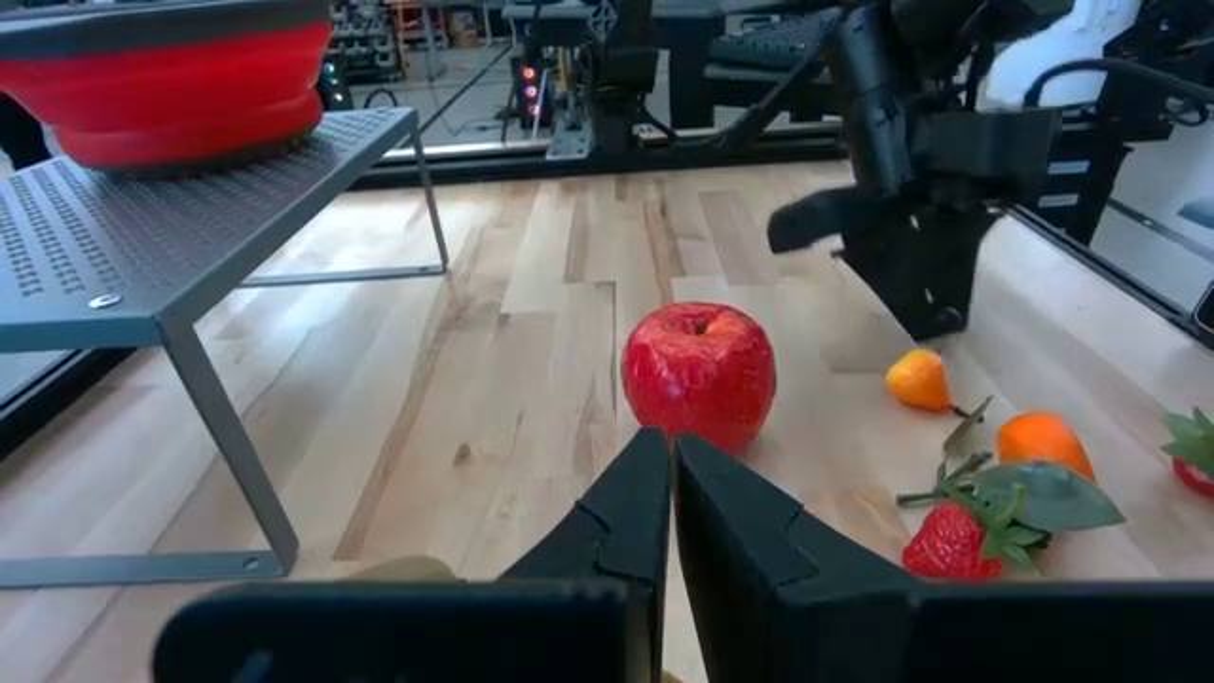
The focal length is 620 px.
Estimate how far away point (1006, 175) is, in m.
0.313
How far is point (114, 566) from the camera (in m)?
0.304
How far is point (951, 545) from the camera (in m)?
0.245
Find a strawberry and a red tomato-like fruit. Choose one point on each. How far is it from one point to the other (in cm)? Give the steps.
Strawberry: pixel (941, 553), depth ~ 24.5 cm
Red tomato-like fruit: pixel (697, 369), depth ~ 28.8 cm
Offset in the image plane ~ 11.8 cm
Depth offset = 28.8 - 24.5 = 4.3 cm
Total distance = sqrt(offset in the image plane**2 + depth offset**2) = sqrt(11.8**2 + 4.3**2) = 12.6 cm
